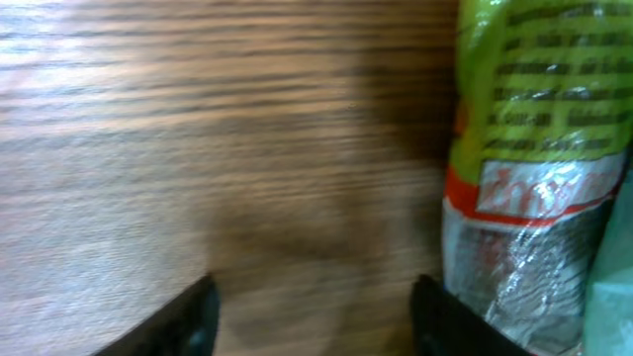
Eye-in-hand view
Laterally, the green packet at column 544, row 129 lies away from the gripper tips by 5 cm right.
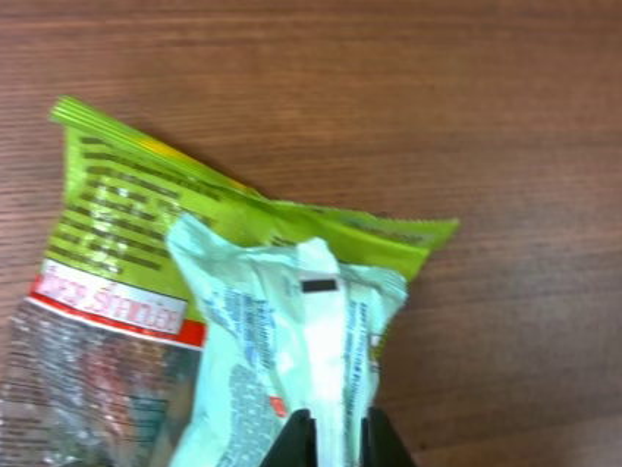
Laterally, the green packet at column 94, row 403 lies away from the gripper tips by 8 cm left.
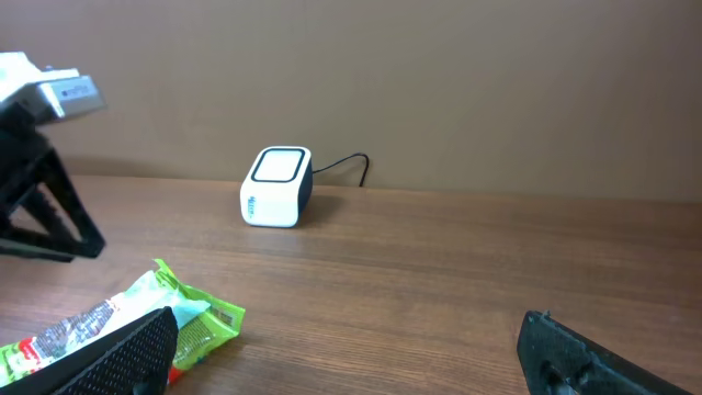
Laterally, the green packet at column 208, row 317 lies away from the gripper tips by 12 cm left.
